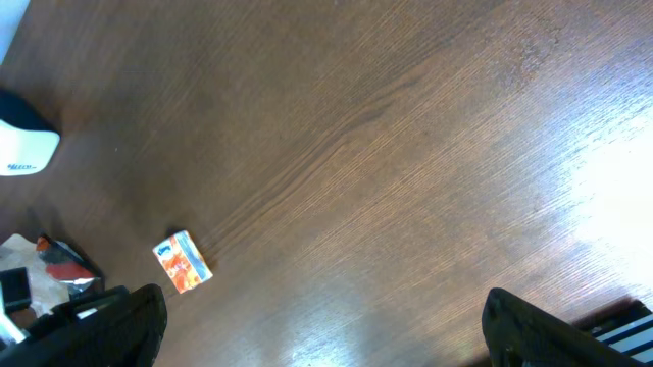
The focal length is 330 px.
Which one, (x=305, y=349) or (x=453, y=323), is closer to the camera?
(x=453, y=323)

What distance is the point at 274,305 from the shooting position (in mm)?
458

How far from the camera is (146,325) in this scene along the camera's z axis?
0.280 feet

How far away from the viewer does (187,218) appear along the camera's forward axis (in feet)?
1.503

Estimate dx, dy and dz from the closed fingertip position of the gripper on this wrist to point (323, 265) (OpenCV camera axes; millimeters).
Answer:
(1, 71, 326)

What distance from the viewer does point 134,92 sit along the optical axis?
0.428 metres

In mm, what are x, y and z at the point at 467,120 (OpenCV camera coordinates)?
(146, -62, 334)

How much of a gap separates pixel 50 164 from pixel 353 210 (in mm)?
468

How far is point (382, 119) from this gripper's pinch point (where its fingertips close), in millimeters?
287

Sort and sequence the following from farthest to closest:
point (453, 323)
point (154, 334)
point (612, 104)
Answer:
point (453, 323), point (612, 104), point (154, 334)

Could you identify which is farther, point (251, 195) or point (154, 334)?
point (251, 195)

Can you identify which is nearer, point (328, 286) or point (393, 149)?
point (393, 149)

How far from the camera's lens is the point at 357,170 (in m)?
0.377

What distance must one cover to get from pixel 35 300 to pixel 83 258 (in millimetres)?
79

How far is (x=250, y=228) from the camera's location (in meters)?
0.435

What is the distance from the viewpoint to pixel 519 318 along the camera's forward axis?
0.256 ft

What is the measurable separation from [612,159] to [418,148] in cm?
17.8

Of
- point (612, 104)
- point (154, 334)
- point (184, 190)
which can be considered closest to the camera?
point (154, 334)

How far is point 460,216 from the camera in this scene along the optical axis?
1.183 feet

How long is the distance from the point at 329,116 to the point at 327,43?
7.7 cm

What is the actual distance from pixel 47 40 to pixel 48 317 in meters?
0.357

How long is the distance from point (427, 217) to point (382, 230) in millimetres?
53

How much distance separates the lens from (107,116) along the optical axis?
44.9 cm

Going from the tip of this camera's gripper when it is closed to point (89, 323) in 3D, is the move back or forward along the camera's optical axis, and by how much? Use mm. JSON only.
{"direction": "back", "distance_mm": 26}

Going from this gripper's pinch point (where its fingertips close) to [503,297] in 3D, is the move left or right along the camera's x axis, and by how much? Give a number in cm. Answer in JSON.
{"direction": "right", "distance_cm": 4.7}

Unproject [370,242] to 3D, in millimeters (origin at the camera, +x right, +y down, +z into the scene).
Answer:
(57, 72, 396)

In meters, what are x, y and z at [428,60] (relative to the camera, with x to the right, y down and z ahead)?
(0.104, -0.121, 0.329)
